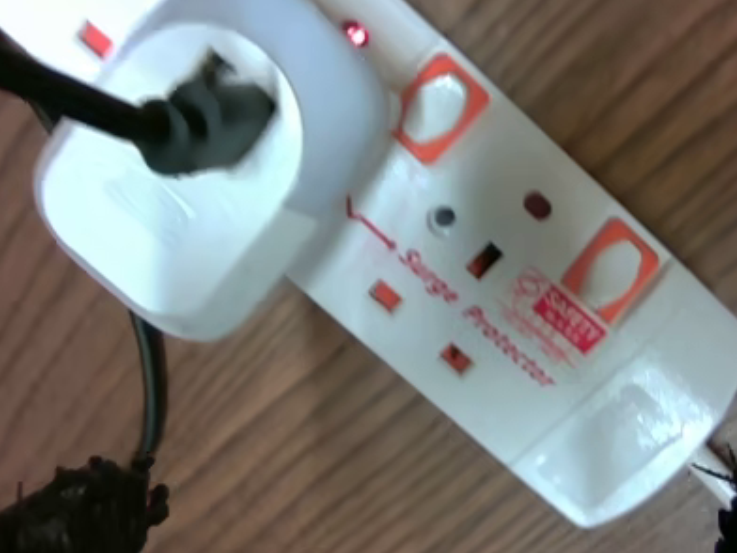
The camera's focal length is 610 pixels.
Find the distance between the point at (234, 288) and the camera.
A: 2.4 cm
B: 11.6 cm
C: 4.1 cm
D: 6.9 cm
B
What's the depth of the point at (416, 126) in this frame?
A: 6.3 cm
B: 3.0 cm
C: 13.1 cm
C
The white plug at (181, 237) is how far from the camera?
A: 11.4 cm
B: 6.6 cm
A
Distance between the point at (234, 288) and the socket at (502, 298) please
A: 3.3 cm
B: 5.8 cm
B
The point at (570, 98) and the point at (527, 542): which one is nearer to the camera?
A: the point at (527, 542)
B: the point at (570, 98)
B
